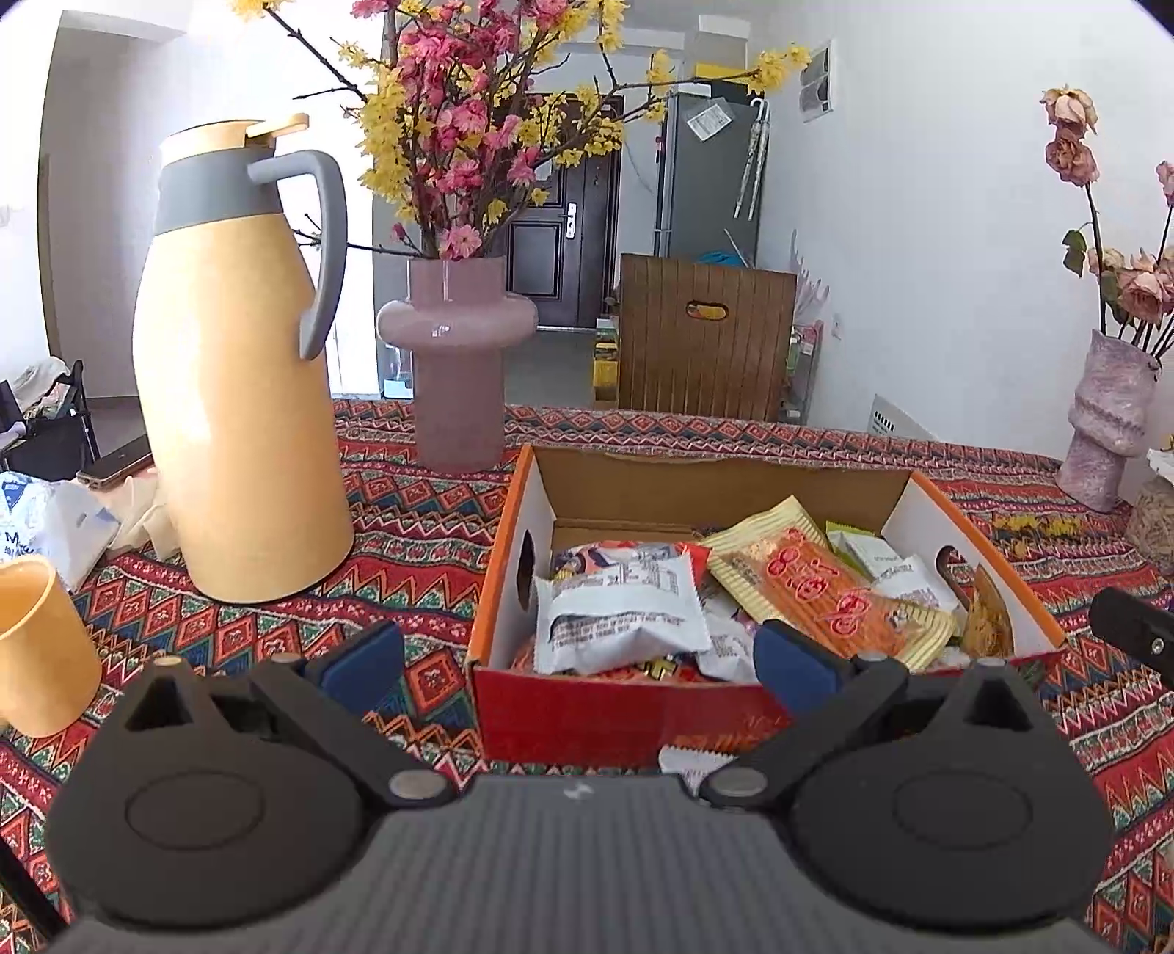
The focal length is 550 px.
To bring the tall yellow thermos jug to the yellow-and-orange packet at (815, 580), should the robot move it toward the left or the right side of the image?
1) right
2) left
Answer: 1) right
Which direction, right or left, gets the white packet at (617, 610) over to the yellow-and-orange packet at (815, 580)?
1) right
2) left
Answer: 1) right
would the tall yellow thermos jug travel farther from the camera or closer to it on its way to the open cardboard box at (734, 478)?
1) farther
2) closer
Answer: 1) farther
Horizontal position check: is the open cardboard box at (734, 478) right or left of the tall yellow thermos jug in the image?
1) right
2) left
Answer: 1) right
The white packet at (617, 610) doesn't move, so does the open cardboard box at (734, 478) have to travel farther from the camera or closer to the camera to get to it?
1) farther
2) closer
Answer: 2) closer
